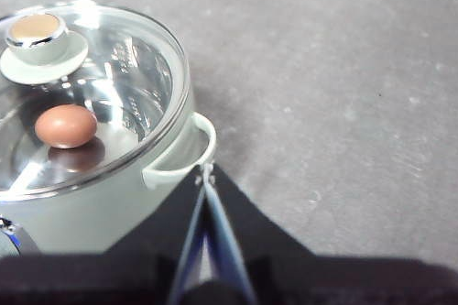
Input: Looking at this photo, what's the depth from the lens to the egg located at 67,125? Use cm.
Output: ~40.1 cm
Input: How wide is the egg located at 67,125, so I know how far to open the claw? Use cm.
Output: ~5.7 cm
